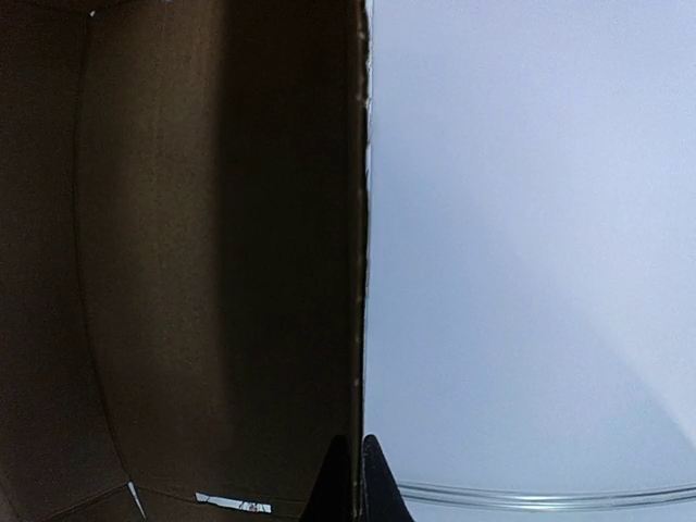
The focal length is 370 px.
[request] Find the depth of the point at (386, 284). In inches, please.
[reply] ~23.1 inches
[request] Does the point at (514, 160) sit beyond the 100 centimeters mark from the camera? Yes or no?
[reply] No
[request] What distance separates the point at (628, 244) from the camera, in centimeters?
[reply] ~46.1 centimeters
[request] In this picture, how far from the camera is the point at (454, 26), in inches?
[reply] ~18.3 inches
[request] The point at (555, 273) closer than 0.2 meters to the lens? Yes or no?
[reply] No
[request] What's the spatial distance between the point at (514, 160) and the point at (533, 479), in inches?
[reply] ~23.9 inches
